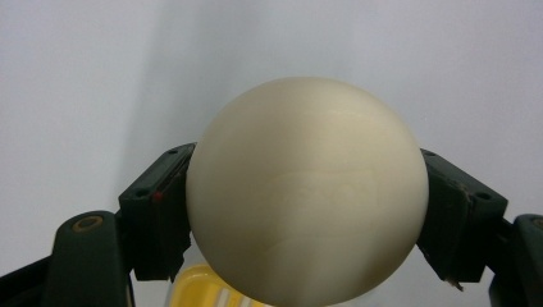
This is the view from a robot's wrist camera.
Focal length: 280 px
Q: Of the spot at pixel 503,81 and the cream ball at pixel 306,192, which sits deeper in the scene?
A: The spot at pixel 503,81
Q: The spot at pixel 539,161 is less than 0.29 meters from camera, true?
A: Yep
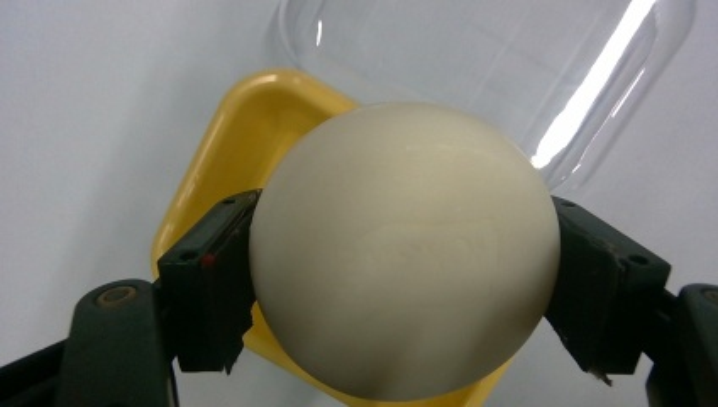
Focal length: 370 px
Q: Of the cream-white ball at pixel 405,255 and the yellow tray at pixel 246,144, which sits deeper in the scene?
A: The yellow tray
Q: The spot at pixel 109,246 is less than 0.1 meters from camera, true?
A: Nope
